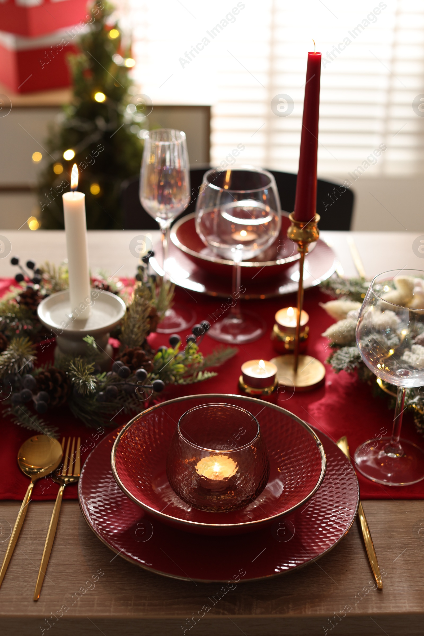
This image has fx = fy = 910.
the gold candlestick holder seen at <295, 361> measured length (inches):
8
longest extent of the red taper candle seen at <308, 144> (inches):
7
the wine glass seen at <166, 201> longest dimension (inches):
10
